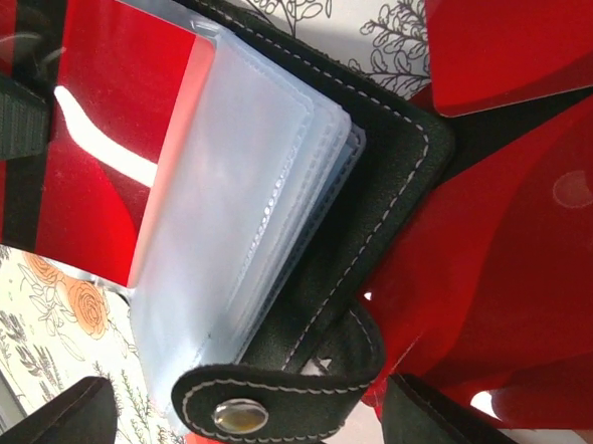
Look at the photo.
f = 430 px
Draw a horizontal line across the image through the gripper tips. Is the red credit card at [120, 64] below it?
No.

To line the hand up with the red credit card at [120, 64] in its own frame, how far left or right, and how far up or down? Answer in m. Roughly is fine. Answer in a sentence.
To line the gripper up with the red credit card at [120, 64] in its own frame, it should move 0.03 metres to the left and 0.07 metres up.

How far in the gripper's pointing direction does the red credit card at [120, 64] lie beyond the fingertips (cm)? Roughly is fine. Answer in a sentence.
In the gripper's forward direction, the gap from the tips to the red credit card at [120, 64] measures 4 centimetres.

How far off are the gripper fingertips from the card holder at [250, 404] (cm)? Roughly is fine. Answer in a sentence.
Measured at the fingertips, my distance to the card holder at [250, 404] is 2 centimetres.

